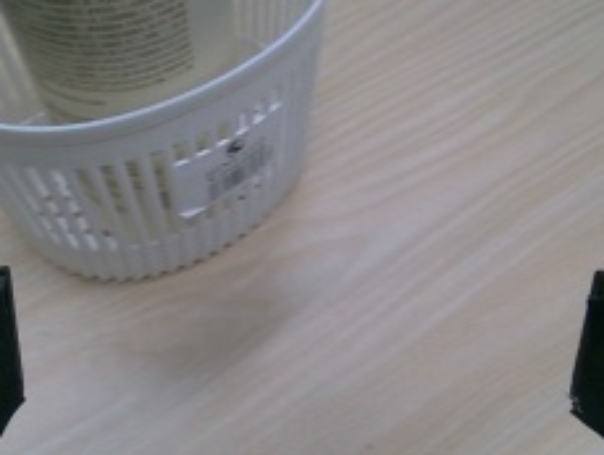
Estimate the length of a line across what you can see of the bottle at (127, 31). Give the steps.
Actual size: about 7.4 cm
Edges: (11, 31), (232, 31)
Size in the image = 232 - 11 = 221 px
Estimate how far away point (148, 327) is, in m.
0.241
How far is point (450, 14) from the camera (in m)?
0.347
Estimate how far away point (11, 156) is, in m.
0.179
